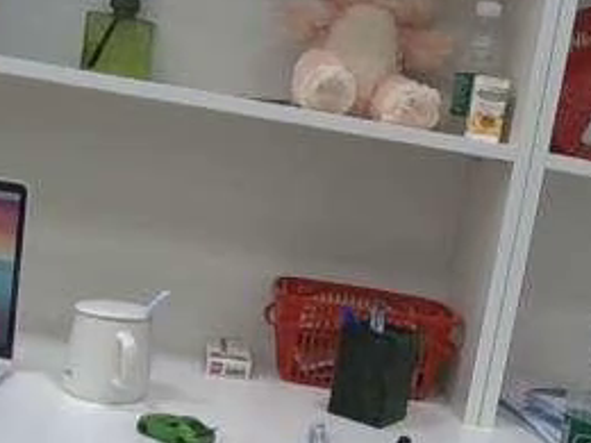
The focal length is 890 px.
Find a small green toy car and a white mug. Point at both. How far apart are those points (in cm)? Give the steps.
Small green toy car: pixel (187, 435), depth: about 83.9 cm
White mug: pixel (107, 371), depth: about 93.1 cm
Offset in the image plane: about 11.1 cm
Depth offset = 93.1 - 83.9 = 9.2 cm
Total distance = sqrt(offset in the image plane^2 + depth offset^2) = sqrt(11.1^2 + 9.2^2) = 14.4 cm
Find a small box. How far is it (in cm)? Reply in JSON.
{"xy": [228, 360], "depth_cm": 113.0}
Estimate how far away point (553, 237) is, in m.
1.31
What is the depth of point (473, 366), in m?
1.10
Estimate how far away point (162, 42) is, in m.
1.24
